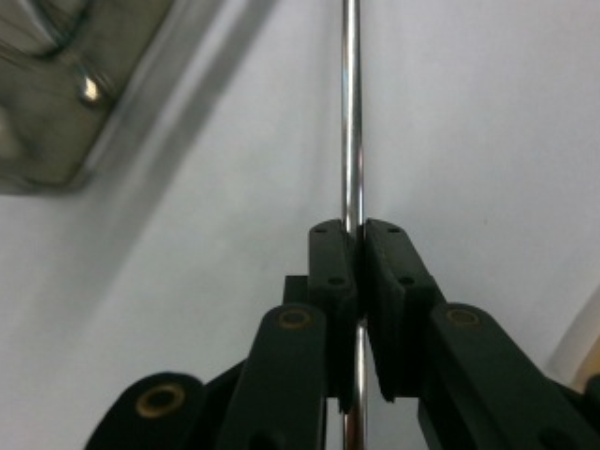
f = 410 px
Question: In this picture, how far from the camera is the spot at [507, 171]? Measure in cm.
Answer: The camera is 11.8 centimeters from the spot at [507, 171].

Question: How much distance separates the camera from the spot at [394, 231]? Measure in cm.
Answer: 9.3 centimeters from the camera.

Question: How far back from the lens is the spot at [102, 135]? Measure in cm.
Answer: I'd say 12.1 centimeters.

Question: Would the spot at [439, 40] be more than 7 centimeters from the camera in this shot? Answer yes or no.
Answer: yes

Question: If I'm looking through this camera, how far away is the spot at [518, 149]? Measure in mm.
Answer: 117 millimeters or so.

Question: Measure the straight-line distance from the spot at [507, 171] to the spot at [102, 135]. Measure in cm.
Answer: About 11.9 centimeters, straight-line.

